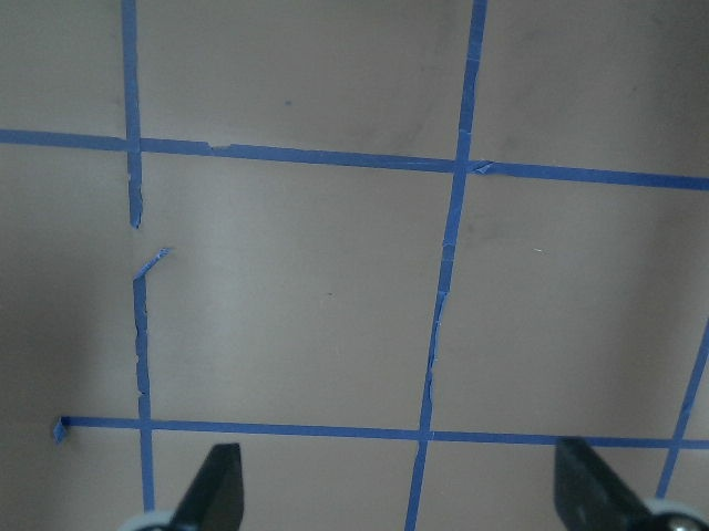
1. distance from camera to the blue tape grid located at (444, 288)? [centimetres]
Around 42.1cm
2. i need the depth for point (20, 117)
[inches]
Around 14.5in
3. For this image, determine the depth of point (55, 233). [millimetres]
Around 395mm
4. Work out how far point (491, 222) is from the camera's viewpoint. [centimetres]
Around 40.6cm
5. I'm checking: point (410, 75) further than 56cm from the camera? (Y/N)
N
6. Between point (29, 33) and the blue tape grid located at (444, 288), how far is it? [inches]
Around 13.9in
